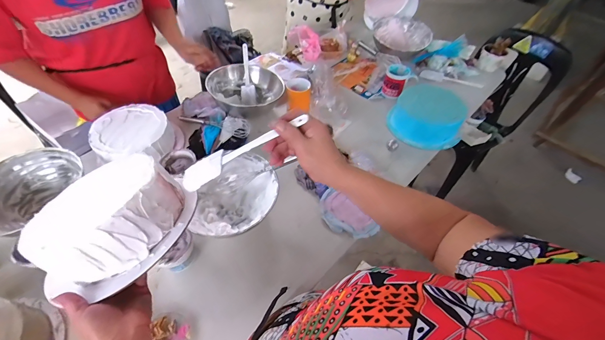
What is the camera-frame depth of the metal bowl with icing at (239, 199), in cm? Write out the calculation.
Opposite edges: (192, 232), (268, 162)
Actual size parallel to the image plane ≈ 26.0 cm
Apparent size = √((268 - 192)² + (232 - 162)²) = 103 px
Focal length ≈ 280 px
Depth = focal length × actual size / apparent size = 280 × 26.0 / 103 = 70.7 cm
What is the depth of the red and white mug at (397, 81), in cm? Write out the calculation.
Opposite edges: (409, 67), (383, 95)
Actual size parallel to the image plane ≈ 14.0 cm
Apparent size = √((409 - 383)² + (95 - 67)²) = 38 px
Depth = focal length × actual size / apparent size = 280 × 14.0 / 38 = 103.2 cm
